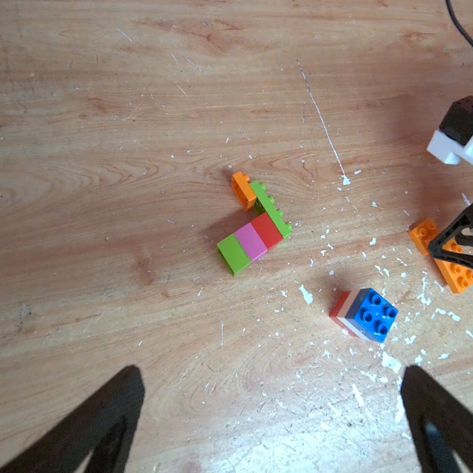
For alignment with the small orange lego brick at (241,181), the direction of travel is left.
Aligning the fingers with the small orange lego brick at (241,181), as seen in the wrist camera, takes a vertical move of 0.3 inches up.
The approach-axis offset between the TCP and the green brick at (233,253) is 5.9 inches.
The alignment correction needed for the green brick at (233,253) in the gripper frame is 1.4 inches left and 1.7 inches down.
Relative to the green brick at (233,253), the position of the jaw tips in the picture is lower.
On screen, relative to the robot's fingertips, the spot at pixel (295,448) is lower.
